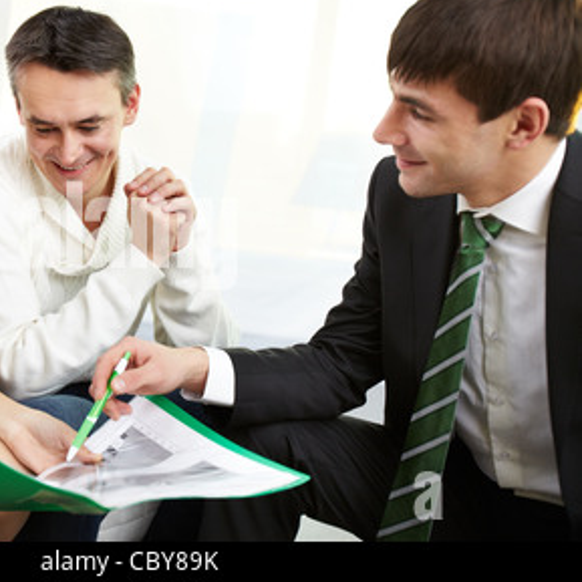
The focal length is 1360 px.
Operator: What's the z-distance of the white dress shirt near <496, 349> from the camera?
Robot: 1.46 m
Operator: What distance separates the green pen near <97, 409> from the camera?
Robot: 1.34 m
